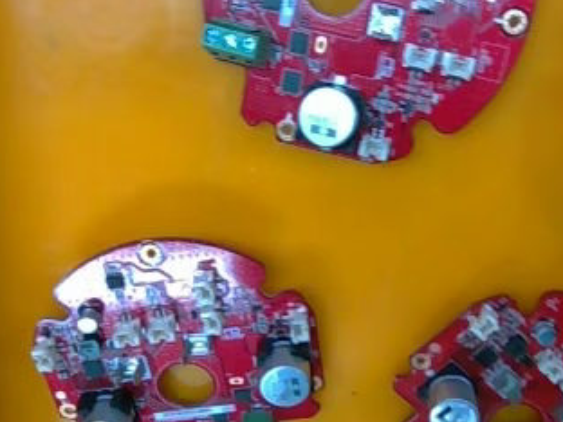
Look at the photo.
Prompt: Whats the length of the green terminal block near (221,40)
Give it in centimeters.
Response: 1.8 centimeters

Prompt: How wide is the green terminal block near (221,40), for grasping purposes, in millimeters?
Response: 10 millimeters

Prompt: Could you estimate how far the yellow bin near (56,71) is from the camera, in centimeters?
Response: 20.8 centimeters

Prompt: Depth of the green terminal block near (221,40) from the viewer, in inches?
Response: 7.4 inches

